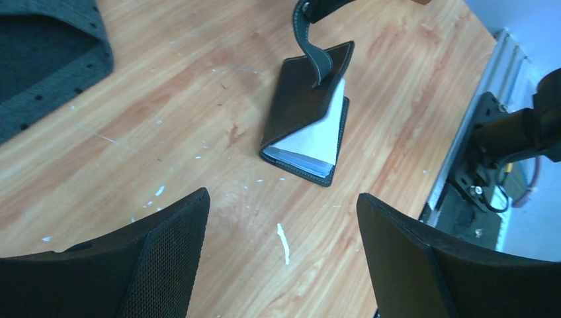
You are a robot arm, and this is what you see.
**Question:** What's the camera's distance to the spot at pixel (202, 60)?
**Answer:** 25.2 cm

**Question:** How far is the spot at pixel (327, 142) to the spot at pixel (202, 60)?
**Answer:** 13.1 cm

**Question:** Depth to the spot at pixel (95, 63), please.
**Answer:** 21.0 cm

**Question:** Need the camera-distance difference: the spot at pixel (253, 29) minus the spot at pixel (305, 246).
**Answer:** 3.7 cm

